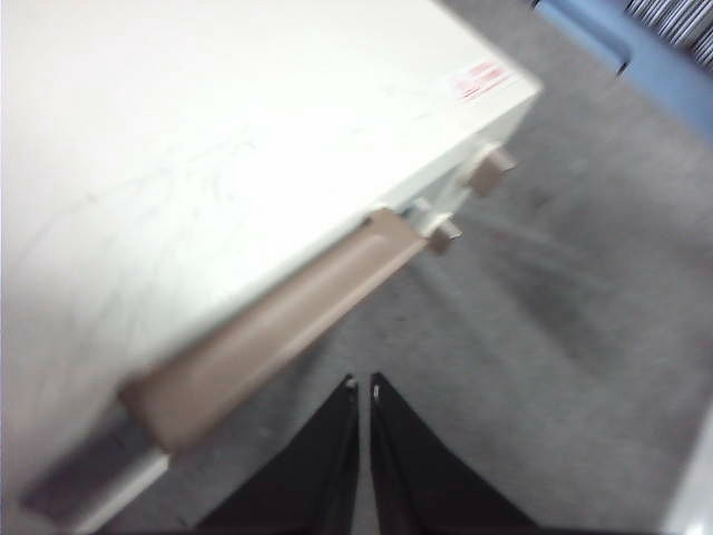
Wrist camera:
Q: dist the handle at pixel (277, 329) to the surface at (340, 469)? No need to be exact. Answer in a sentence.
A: The distance is about 4 inches.
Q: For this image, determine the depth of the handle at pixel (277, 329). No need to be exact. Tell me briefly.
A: About 7 inches from the camera.
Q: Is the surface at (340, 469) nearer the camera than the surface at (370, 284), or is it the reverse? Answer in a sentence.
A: I'd say the surface at (340, 469).
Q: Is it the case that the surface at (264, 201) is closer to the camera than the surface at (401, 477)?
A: no
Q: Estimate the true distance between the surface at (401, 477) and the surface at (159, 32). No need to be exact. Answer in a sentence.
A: The distance is about 9 inches.
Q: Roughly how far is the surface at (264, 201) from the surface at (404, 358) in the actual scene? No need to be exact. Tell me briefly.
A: ~10 inches
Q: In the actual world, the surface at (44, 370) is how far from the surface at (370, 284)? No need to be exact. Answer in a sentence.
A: I'd say 5 inches.
